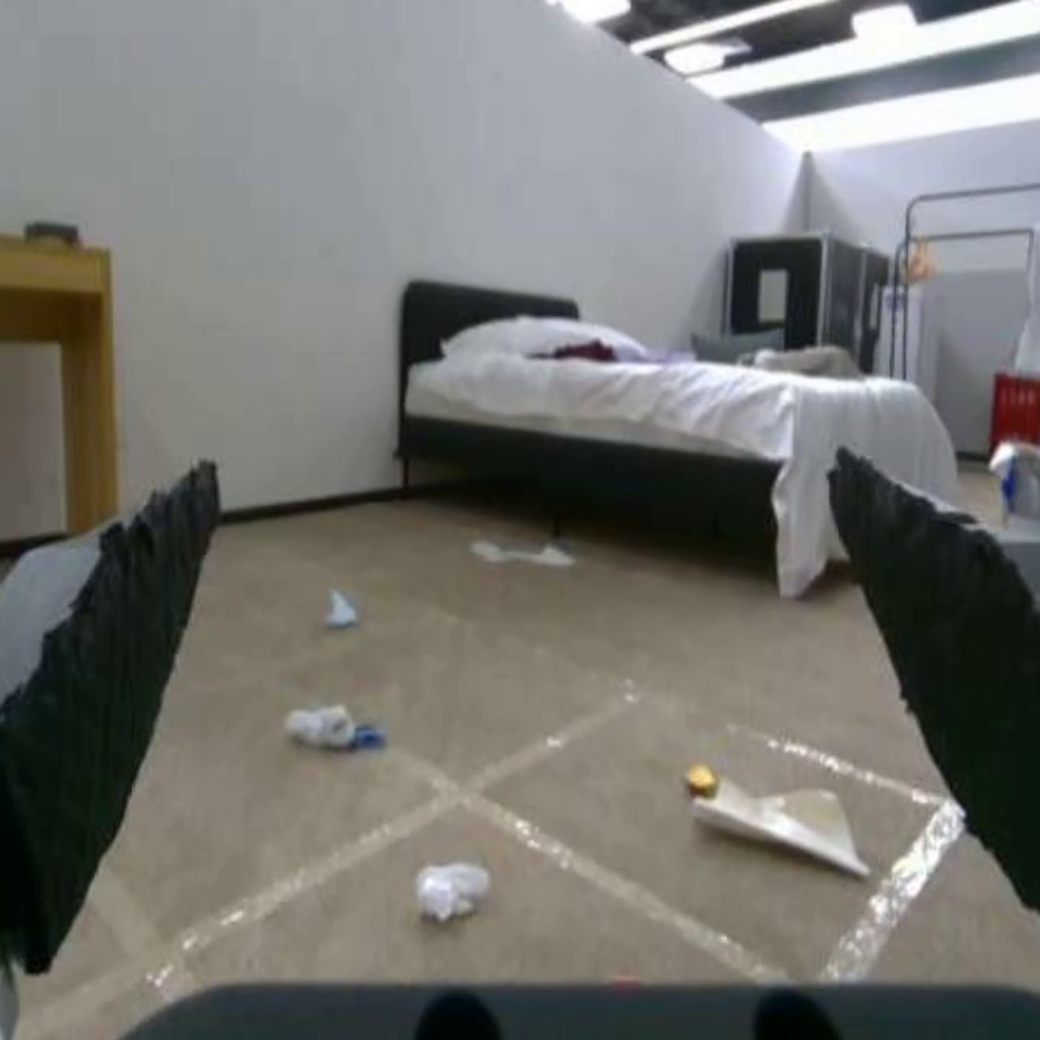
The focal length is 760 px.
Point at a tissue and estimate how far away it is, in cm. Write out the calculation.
Pixel: (453, 890)
Opposite edges: (416, 892), (487, 892)
Size in pixels = 487 - 416 = 71 px
Actual size ≈ 10.1 cm
Depth = focal length · actual size / size in pixels = 760 · 10.1 / 71 = 108.1 cm
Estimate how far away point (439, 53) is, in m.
3.786
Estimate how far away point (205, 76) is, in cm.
294.7
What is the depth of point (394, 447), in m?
3.753
